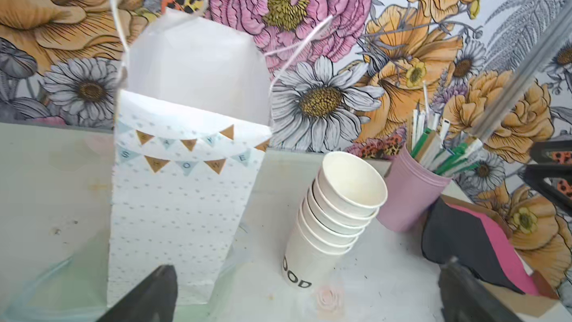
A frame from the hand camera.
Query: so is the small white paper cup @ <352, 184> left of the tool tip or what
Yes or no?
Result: no
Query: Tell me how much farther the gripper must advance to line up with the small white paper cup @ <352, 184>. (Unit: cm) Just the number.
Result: 24.4
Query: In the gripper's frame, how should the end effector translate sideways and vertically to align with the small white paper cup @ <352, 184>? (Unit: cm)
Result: right by 5.9, then down by 15.1
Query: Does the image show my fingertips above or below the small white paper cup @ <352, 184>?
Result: below
